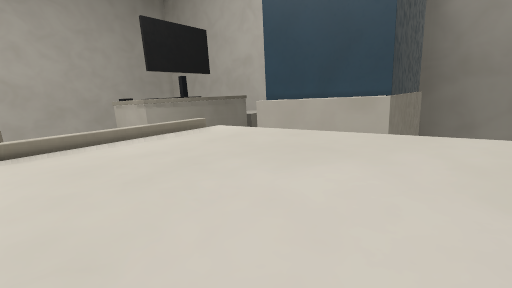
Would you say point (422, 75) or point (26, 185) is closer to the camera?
point (26, 185)

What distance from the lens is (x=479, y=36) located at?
7.225 ft

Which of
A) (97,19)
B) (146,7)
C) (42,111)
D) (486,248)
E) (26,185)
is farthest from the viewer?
(146,7)

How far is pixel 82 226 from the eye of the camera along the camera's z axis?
117 millimetres

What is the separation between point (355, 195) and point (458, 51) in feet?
10.085

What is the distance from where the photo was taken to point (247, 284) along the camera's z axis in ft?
0.247

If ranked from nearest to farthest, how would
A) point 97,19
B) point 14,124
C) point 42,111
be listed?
point 14,124 → point 42,111 → point 97,19

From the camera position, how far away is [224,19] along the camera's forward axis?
4184 millimetres

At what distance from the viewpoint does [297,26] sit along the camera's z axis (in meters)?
1.473

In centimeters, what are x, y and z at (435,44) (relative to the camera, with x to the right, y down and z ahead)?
(185.8, -103.0, 241.4)

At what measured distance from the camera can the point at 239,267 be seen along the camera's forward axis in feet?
0.272

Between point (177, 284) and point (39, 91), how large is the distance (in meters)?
5.206

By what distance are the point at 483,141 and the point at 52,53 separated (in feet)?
17.609

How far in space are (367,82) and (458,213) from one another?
1.327 m

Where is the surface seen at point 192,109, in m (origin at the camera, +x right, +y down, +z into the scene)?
(-0.600, -0.326, 2.202)

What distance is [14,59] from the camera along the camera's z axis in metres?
3.566

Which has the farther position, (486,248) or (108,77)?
(108,77)

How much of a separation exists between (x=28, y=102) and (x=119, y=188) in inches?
199.33

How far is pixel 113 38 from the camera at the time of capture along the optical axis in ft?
14.957

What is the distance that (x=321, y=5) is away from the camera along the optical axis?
1.356m

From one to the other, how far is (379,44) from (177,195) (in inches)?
54.20

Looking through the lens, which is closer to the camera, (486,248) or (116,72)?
(486,248)

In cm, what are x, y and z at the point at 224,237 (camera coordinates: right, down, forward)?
(-1.4, 4.1, 10.1)
